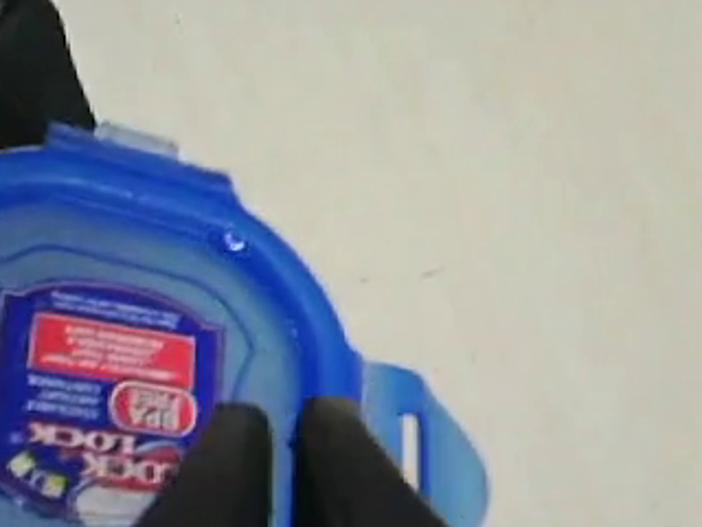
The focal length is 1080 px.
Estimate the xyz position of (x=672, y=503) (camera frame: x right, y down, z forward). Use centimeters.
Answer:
(11.9, 9.0, 42.4)

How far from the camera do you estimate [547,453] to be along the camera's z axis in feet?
1.331

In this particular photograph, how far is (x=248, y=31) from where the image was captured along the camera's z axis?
38.6 centimetres

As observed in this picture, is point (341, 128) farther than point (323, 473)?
Yes

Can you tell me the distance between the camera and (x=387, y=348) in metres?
0.387

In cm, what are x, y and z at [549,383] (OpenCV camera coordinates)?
(7.3, 4.4, 41.1)

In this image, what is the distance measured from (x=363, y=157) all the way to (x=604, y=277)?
0.354ft

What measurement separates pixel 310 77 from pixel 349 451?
30.3cm

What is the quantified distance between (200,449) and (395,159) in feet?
1.004

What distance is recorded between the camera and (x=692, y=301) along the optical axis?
0.444m

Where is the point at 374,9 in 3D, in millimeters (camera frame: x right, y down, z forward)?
(9, -96, 408)

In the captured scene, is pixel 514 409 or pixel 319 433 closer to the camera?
pixel 319 433

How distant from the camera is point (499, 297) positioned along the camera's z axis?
16.10 inches

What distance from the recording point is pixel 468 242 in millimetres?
408

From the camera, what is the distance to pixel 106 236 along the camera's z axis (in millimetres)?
191

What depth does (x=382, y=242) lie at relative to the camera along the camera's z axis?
0.393m

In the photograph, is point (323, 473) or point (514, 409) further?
point (514, 409)

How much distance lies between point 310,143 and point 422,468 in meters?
0.179

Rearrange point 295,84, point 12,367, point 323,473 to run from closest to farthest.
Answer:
point 323,473
point 12,367
point 295,84

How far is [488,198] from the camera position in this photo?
1.359 feet

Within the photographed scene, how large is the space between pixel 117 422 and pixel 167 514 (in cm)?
9.5

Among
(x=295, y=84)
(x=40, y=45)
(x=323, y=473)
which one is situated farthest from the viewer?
(x=295, y=84)

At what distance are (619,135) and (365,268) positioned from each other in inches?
5.03
